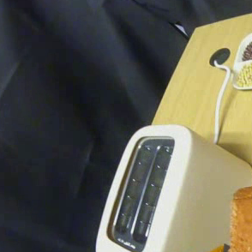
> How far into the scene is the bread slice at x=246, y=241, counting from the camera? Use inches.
4 inches
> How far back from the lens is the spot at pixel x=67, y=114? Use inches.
38 inches
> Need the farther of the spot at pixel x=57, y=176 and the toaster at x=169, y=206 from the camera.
The spot at pixel x=57, y=176
